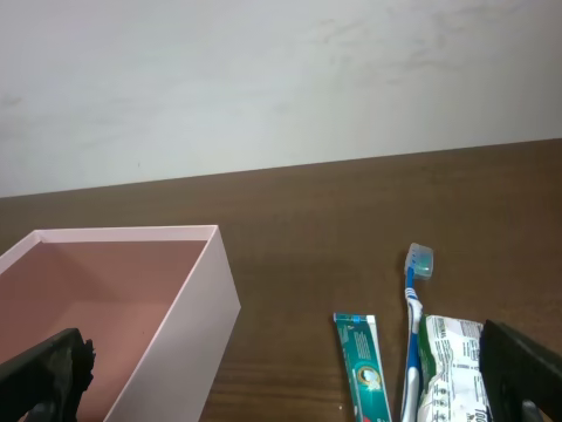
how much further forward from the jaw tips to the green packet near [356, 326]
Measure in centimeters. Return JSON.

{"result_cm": 16.5}

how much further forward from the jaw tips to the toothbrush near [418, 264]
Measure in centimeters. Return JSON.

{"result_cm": 22.6}

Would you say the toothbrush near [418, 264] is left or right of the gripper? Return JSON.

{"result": "right"}

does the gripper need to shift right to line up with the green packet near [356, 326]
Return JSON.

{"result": true}

